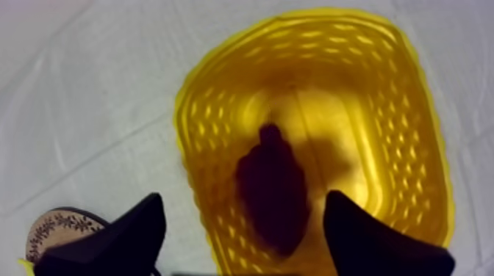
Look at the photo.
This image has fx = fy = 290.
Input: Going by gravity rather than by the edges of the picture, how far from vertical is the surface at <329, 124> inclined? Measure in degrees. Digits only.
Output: 89
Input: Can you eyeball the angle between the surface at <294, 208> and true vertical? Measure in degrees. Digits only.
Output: 54
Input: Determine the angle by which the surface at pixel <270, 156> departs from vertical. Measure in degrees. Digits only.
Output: 68
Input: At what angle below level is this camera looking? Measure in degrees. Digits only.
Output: 81
